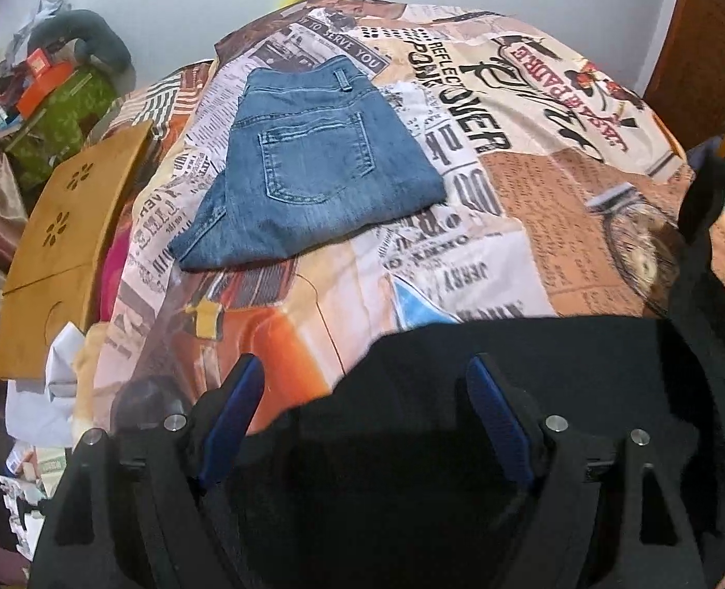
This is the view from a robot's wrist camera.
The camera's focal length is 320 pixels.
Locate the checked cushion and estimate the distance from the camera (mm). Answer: can't see any checked cushion
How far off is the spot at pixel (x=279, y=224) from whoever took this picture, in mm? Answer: roughly 264mm
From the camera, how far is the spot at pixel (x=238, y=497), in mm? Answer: roughly 148mm
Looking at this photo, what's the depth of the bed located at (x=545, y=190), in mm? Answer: roughly 248mm
